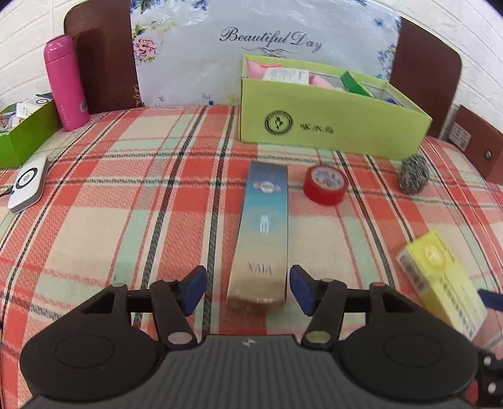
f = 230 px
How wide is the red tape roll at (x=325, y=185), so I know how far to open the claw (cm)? ~4.5cm
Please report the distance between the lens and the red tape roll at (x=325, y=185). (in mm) ~226mm
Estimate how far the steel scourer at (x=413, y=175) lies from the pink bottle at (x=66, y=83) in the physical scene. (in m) ~0.581m
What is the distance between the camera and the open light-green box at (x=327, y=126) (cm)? ~27.3cm
